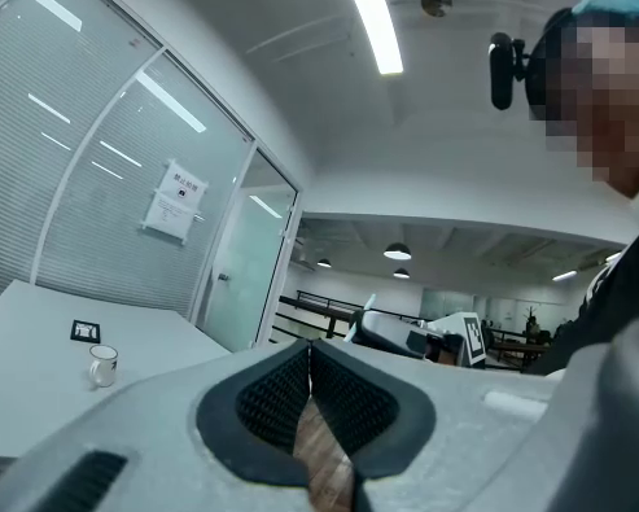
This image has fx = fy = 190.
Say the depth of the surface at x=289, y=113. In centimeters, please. 199 centimeters.
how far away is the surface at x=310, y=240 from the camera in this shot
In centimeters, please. Roughly 635 centimeters from the viewpoint.
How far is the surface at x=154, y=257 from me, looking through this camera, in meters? Depth: 1.05 meters.
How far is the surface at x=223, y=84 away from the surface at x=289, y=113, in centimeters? Close to 97 centimeters.
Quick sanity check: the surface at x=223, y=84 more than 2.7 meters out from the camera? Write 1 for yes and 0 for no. 0
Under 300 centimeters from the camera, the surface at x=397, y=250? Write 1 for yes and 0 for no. 0
